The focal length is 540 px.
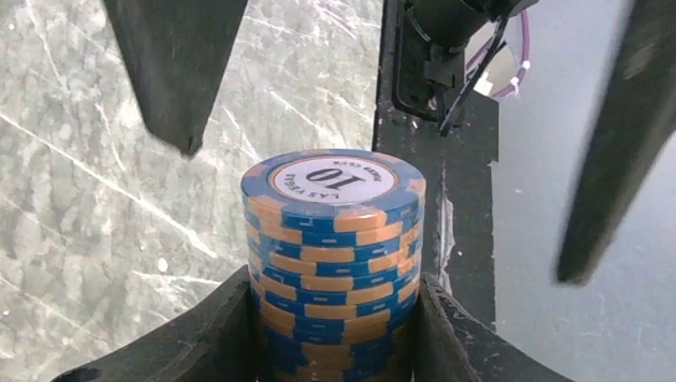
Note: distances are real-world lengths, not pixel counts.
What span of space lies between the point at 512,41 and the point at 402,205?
0.51 metres

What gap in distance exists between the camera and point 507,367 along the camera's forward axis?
8.0 cm

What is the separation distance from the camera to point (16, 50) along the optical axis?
0.33 metres

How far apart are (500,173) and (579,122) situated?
15.0cm

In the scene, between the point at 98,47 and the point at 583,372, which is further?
the point at 583,372

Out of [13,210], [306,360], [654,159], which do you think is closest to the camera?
[654,159]

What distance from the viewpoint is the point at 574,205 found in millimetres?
74

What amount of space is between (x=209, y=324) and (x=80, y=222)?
0.25 meters

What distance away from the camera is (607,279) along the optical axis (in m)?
0.49

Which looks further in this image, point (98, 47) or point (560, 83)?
point (560, 83)

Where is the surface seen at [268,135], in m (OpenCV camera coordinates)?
(-0.049, -0.039, 0.390)

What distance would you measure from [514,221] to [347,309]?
38.8 cm

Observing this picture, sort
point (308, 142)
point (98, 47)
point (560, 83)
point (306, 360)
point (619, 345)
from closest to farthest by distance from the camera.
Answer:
1. point (306, 360)
2. point (98, 47)
3. point (308, 142)
4. point (619, 345)
5. point (560, 83)

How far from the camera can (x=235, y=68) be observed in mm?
397

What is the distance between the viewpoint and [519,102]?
52.3 cm

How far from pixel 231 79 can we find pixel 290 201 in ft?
1.00

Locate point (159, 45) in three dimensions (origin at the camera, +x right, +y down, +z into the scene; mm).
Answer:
(-37, -30, 114)

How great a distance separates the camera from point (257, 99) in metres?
0.40

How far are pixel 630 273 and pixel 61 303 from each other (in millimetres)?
493

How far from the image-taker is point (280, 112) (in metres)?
0.40

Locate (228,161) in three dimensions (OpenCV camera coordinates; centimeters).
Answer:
(-7.3, -1.9, 36.9)

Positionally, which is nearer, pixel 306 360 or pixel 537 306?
pixel 306 360

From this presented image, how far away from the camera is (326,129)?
414mm
